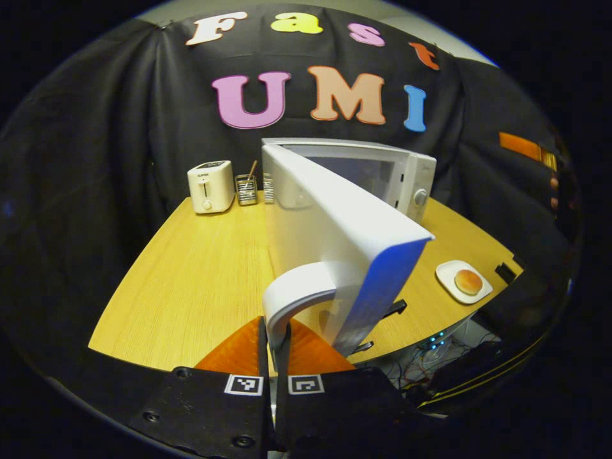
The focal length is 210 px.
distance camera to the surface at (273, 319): 96 mm
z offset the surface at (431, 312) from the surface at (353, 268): 196 mm
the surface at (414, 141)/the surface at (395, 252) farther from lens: The surface at (414, 141)
